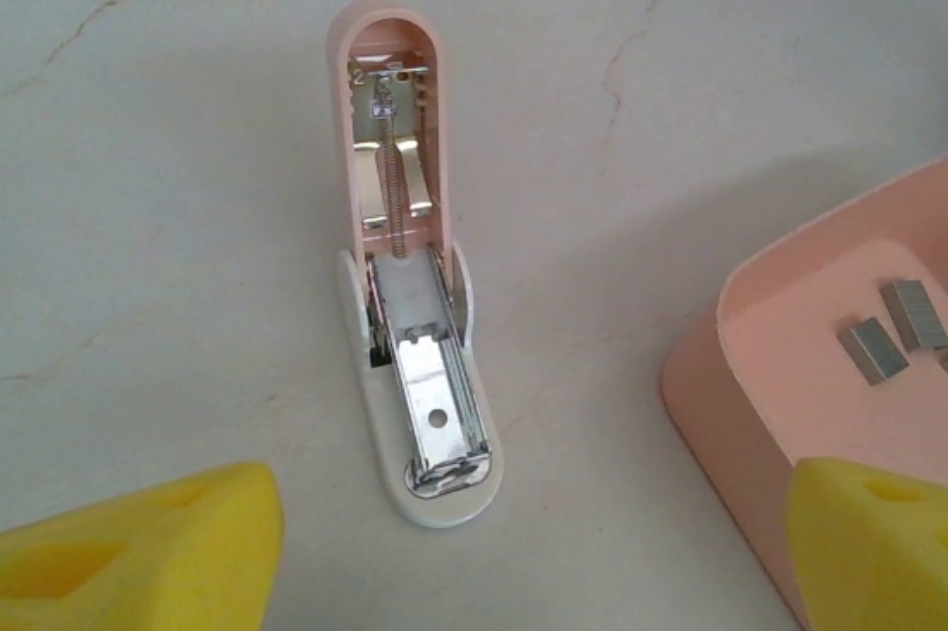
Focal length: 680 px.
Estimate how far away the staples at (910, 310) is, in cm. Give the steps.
Real size ≈ 2.3 cm
Edges: (896, 280), (930, 350)
Size in pixels = sqrt((930 - 896)^2 + (350 - 280)^2) = 78 px
Distance from the camera = focal length * real size / size in pixels = 680 * 2.3 / 78 = 20.1 cm
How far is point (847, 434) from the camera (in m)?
0.189
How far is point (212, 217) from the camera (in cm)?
17.3
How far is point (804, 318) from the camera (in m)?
0.204
